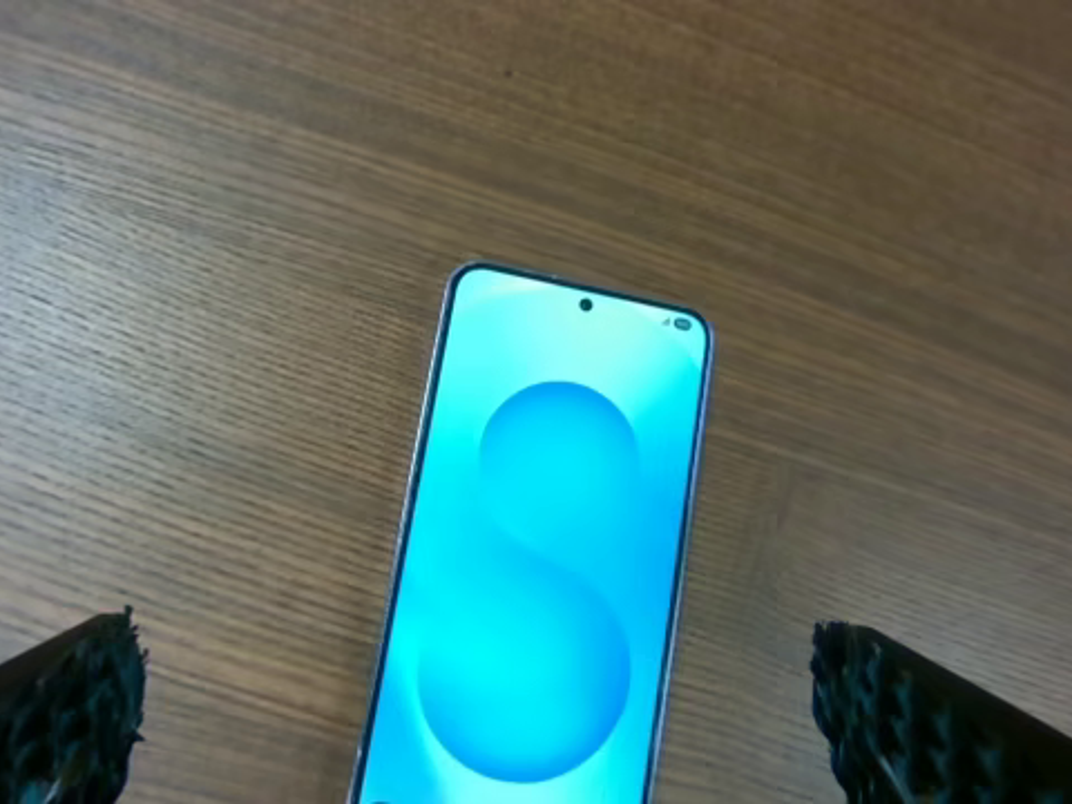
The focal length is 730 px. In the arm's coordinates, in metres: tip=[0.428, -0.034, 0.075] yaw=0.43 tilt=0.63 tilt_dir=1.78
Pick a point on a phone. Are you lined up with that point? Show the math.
Phone: at (546, 557)
Spot straight below the gripper: (434, 596)
Offset right in the image ≈ 0.026 m
Offset up in the image ≈ 0.009 m
Image right, in the arm's axes = (cos(yaw), sin(yaw)) = (cos(0.43), sin(0.43)) = (0.909, 0.417)
Image up, in the arm's axes = (-sin(yaw), cos(yaw)) = (-0.417, 0.909)
Move = offset right · image right + offset up · image up = 0.026 · (0.909, 0.417) + 0.009 · (-0.417, 0.909) = (0.020, 0.019) m
New position = tip + move = (0.428, -0.034) + (0.020, 0.019) = (0.448, -0.015) m
Length of the move = √(0.020² + 0.019²) = 0.028 m
Lined up (within 0.02 m)? 0.028 ≥ 0.02, so no
